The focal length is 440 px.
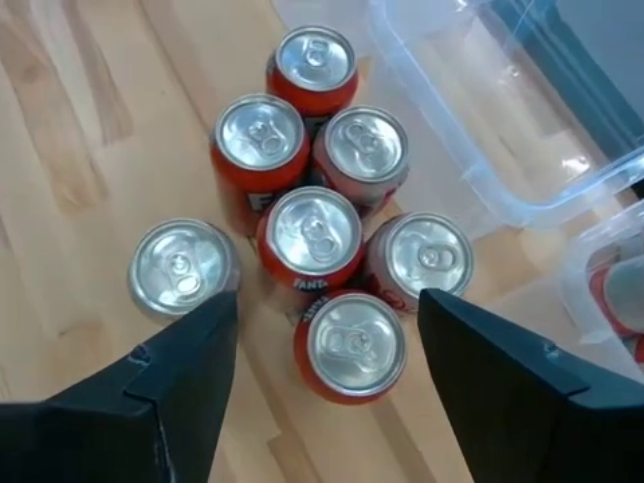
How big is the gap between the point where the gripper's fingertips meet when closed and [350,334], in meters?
0.13

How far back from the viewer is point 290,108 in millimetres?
273

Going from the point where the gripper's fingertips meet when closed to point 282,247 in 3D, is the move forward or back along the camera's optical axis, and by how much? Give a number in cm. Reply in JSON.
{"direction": "forward", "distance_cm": 13.8}

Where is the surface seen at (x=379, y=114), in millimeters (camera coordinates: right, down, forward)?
(36, -82, 283)

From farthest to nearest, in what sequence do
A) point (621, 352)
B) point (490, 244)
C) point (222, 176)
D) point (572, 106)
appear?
point (572, 106) → point (490, 244) → point (222, 176) → point (621, 352)

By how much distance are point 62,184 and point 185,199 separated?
0.345 ft

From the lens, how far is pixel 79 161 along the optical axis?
367mm

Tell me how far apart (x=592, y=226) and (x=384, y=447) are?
28.3 centimetres

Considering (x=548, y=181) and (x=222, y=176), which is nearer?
(x=222, y=176)

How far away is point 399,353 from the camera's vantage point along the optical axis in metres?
0.24

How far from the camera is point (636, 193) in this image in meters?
0.44

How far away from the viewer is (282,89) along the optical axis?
0.937ft

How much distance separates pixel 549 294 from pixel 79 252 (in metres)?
0.41

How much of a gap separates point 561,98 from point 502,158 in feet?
0.35

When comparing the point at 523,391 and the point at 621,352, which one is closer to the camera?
the point at 523,391

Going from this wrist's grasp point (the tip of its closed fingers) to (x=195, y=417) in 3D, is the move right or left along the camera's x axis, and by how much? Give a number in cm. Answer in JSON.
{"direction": "left", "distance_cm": 2.6}

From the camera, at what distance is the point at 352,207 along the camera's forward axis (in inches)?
10.23

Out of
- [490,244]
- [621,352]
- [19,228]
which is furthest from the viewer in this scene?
[490,244]

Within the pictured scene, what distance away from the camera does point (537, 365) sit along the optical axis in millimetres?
72

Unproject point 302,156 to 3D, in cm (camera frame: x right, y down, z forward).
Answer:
(-1.3, -5.3, 27.3)

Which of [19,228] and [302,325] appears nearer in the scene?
[302,325]

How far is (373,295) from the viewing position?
0.27 m

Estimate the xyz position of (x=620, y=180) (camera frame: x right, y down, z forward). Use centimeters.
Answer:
(17.6, -3.6, 26.6)

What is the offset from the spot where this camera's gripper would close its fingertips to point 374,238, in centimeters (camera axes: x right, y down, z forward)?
(2.7, -2.1, 15.9)

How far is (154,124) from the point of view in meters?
0.39

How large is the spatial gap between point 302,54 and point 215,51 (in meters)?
0.17

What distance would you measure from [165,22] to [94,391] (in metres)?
0.45
